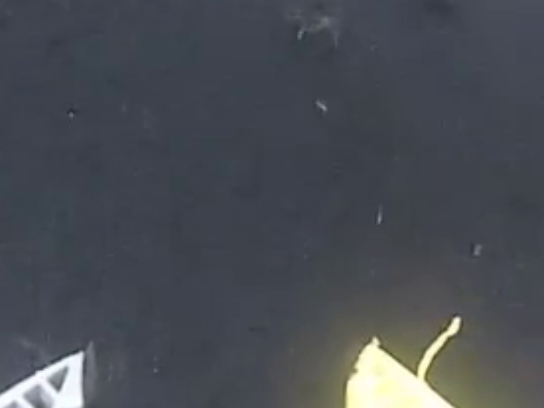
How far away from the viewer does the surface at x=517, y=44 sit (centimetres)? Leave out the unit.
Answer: 29.0
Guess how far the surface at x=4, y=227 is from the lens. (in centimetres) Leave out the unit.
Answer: 21.8
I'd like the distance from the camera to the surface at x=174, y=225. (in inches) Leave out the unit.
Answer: 8.9
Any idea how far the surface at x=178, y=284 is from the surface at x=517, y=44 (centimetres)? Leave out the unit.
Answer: 14.2
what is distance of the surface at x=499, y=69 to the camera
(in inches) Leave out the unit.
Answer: 11.1
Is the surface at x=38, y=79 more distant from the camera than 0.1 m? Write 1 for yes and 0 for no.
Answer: 1
